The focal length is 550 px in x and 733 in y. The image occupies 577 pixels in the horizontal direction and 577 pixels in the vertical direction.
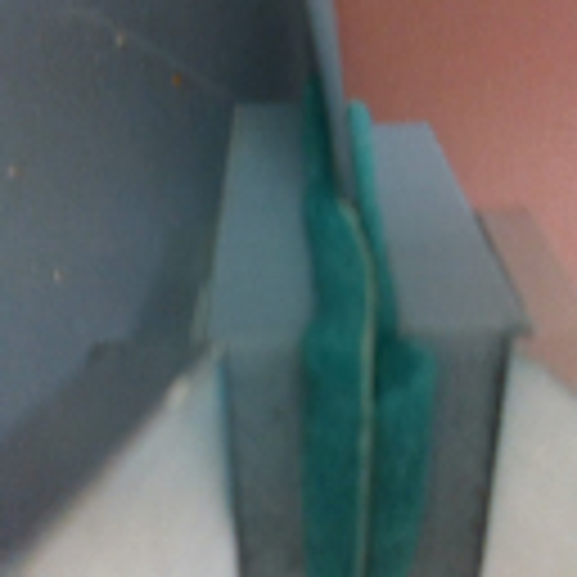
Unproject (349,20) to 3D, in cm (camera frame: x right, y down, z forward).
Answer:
(1.4, -4.7, 12.7)

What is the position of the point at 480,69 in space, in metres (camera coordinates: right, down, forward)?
(0.047, -0.041, 0.134)

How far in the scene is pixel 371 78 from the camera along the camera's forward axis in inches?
5.22

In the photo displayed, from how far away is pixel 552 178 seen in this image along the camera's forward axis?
0.146m

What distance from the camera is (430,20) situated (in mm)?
129

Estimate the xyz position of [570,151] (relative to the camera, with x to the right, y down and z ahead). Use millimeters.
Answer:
(73, -28, 144)

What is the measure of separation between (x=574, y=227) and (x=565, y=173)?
0.013m

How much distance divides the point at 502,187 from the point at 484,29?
0.101 feet

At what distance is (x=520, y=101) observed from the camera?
0.138m

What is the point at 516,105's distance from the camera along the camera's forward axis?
13.8 cm

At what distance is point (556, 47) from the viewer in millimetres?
134

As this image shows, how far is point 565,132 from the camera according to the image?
142 mm

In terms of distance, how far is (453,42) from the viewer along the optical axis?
13.2 cm

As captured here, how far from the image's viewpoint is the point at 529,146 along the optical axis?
14.2 centimetres

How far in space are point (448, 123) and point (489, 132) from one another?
0.036ft
